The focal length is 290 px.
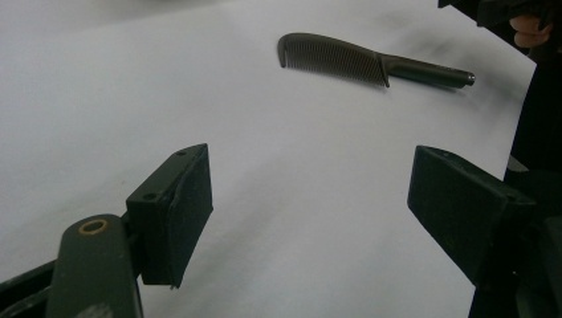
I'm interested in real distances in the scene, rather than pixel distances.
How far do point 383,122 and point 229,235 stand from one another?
166mm

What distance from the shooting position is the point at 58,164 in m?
0.14

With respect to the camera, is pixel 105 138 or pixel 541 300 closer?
pixel 541 300

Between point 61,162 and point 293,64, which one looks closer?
point 61,162

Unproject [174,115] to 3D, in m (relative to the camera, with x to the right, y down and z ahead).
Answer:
(-0.066, -0.027, 0.179)

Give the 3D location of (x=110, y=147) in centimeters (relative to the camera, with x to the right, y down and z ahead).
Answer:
(-9.1, -0.6, 15.3)

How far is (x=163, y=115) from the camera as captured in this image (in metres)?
0.18

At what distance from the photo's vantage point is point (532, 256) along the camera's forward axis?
6.5cm

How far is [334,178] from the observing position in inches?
7.60

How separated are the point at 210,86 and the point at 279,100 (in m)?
0.05

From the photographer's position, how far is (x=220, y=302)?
0.424ft

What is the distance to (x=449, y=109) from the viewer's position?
0.30 meters

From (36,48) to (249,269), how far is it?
18.3cm

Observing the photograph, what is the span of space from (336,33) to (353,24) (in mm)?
43

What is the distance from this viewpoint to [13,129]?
142mm

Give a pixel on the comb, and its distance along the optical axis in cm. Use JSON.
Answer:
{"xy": [358, 60], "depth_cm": 27.5}

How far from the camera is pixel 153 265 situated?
0.07 meters

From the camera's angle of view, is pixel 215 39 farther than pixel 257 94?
Yes
